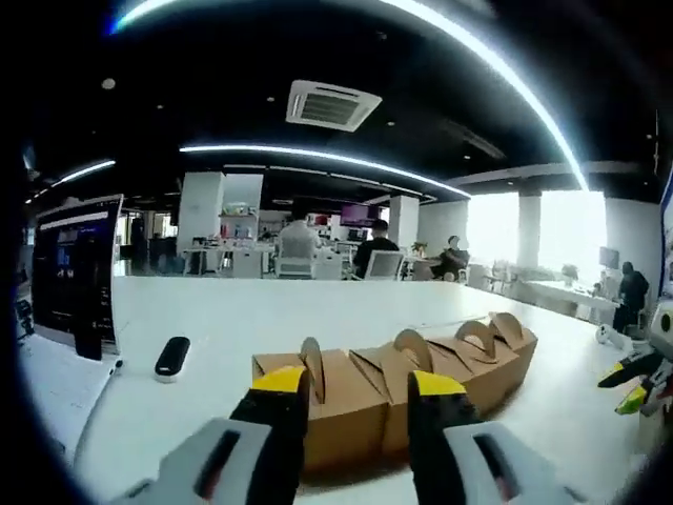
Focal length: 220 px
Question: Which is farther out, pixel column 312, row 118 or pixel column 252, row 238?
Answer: Of pixel column 312, row 118 and pixel column 252, row 238, the one sitting further away is pixel column 252, row 238.

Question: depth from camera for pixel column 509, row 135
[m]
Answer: In camera coordinates, pixel column 509, row 135 has a depth of 2.11 m.

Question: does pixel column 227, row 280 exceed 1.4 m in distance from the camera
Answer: No.

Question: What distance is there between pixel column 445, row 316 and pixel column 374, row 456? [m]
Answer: The segment joining pixel column 445, row 316 and pixel column 374, row 456 has a length of 0.56 m.

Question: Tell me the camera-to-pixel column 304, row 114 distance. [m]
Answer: Pixel column 304, row 114 appears at a camera distance of 2.05 m.

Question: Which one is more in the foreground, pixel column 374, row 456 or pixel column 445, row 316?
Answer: Comparing how far pixel column 374, row 456 and pixel column 445, row 316 are from the camera, the nearer is pixel column 374, row 456.

